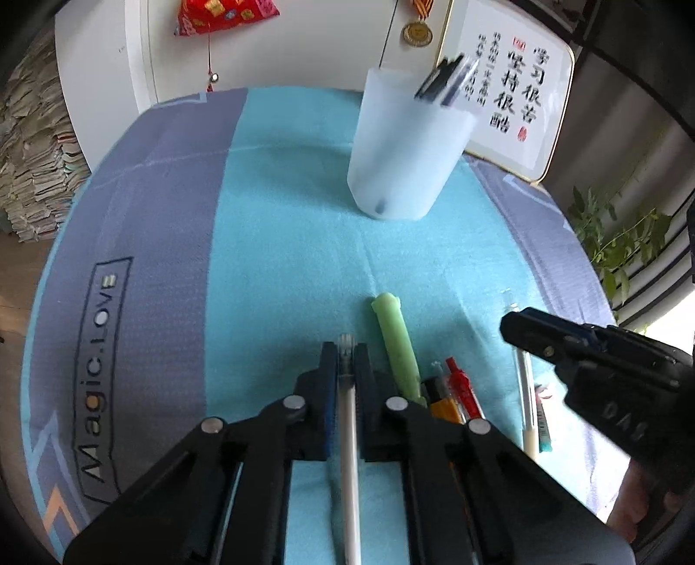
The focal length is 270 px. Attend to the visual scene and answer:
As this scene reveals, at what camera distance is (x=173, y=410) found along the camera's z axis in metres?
0.10

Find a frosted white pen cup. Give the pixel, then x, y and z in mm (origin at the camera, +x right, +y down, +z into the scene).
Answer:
[406,152], at (33, -76, 138)

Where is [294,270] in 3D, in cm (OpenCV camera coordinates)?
(-3.2, -0.8, 15.4)

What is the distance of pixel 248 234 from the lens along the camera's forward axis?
0.16 metres

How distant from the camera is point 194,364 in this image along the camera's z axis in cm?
11.6

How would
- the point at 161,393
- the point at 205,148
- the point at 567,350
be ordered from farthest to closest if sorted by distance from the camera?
1. the point at 205,148
2. the point at 161,393
3. the point at 567,350

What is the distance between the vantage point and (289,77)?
431mm

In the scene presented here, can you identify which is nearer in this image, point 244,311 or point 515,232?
point 244,311

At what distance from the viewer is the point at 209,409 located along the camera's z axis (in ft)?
0.35

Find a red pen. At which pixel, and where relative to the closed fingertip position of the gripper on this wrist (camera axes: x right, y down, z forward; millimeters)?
[462,386], offset (61, 20, -4)

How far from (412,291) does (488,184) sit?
0.18m

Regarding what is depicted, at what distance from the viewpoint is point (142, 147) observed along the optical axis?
0.19 m

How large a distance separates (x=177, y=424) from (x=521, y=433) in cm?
19.8

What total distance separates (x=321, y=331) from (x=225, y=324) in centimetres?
5.2

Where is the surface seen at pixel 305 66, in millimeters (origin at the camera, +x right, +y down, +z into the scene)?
(-91, -455, 415)

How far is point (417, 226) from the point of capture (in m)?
0.19

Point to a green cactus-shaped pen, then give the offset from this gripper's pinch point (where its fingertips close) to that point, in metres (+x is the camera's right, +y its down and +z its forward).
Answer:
[398,344], offset (0.025, -0.004, 0.001)

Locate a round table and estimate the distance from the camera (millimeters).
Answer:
(143,243), 143 millimeters

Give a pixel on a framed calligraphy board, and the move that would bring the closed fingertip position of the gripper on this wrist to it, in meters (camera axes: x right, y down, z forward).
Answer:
[507, 91], offset (0.194, -0.270, 0.087)

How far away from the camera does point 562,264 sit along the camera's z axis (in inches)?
8.37

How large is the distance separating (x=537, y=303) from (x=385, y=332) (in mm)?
142

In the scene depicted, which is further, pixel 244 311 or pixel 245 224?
pixel 245 224
